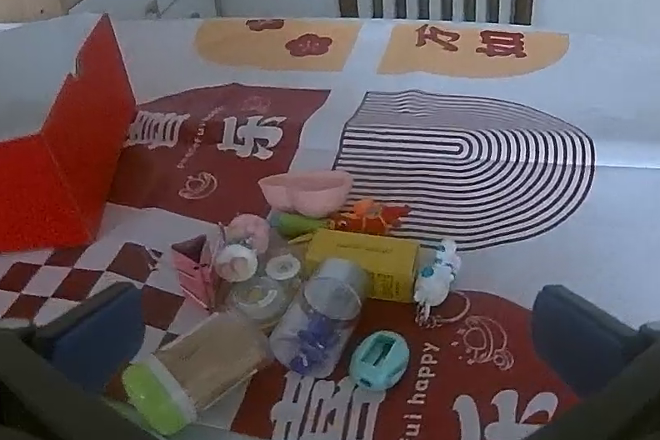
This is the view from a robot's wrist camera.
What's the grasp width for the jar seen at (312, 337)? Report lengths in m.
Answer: roughly 0.039 m
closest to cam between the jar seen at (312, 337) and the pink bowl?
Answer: the jar
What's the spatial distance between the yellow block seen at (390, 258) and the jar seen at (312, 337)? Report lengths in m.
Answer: roughly 0.072 m
